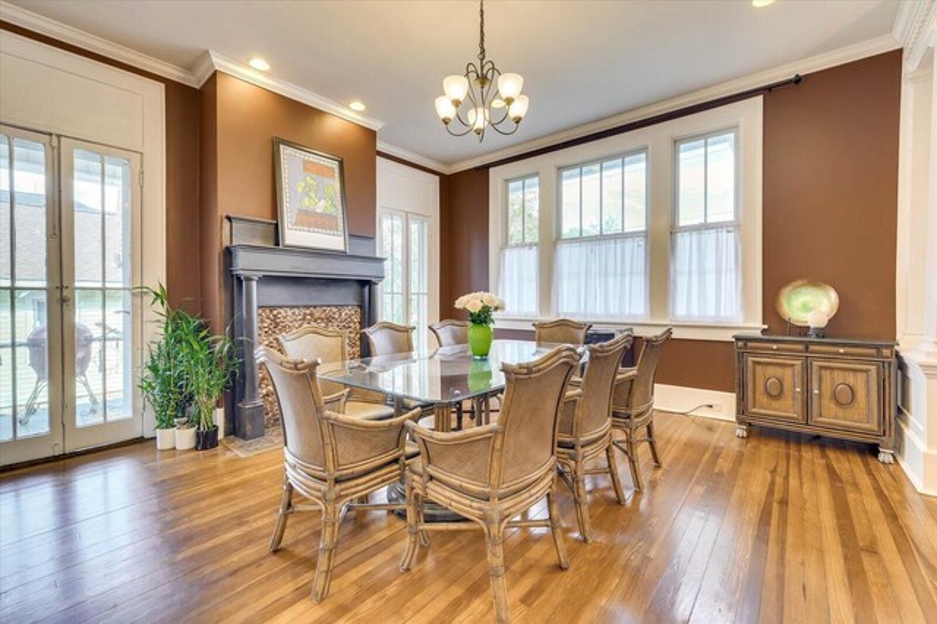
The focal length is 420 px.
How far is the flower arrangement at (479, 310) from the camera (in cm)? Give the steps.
Endpoints: (454, 306), (504, 306)
Physical size ≈ 32.9 cm
Size in the image = 504 - 454 = 50 px
Distance from the camera = focal length * physical size / size in the image = 420 * 32.9 / 50 = 276.4 cm
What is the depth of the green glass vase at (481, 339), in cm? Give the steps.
Endpoints: (479, 324), (479, 358)
Physical size ≈ 22.8 cm
Size in the image = 358 - 324 = 34 px
Distance from the camera = focal length * physical size / size in the image = 420 * 22.8 / 34 = 281.6 cm
